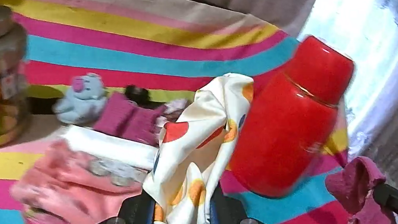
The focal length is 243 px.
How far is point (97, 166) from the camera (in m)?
0.255
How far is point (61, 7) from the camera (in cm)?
47.1
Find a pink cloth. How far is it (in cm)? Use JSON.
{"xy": [67, 188], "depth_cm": 21.3}
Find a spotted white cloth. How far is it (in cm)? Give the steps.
Position in the image: (204, 126)
Endpoints: (157, 150), (222, 173)
Apparent size = sqrt((222 - 157)^2 + (173 - 150)^2) = 69 px
Actual size: about 3.2 cm
Depth = focal length * actual size / apparent size = 243 * 3.2 / 69 = 11.3 cm
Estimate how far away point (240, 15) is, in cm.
65.0
